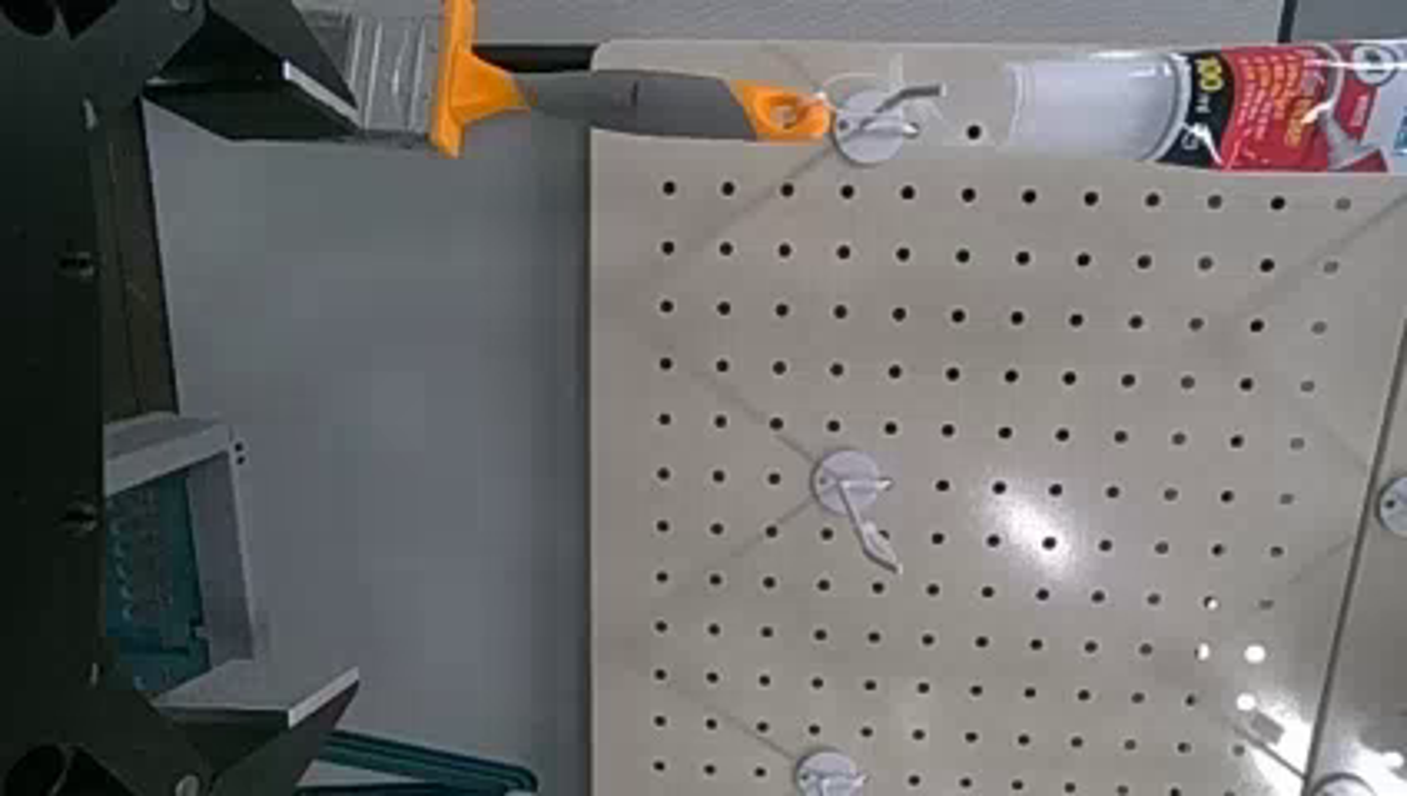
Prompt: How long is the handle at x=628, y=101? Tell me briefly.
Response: Judging from the image, the handle at x=628, y=101 is about 11.4 cm long.

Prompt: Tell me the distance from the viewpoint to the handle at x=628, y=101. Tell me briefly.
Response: Along the camera's viewing axis, the handle at x=628, y=101 is 26.0 cm out.

